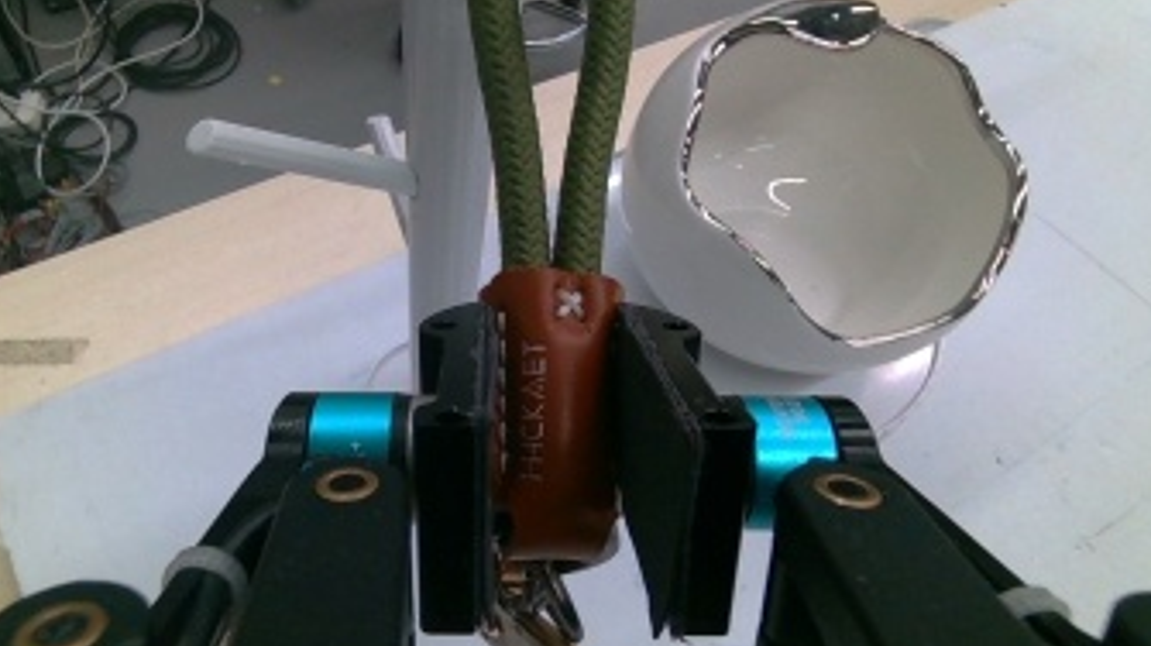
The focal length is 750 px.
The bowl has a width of 138 millimeters.
